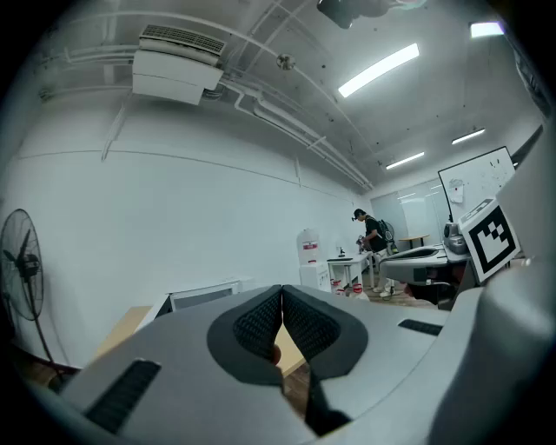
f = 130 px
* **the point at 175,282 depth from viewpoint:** 86 cm
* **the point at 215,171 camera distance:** 132 cm
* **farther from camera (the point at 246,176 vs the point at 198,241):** The point at 246,176
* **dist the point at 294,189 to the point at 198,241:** 161 cm
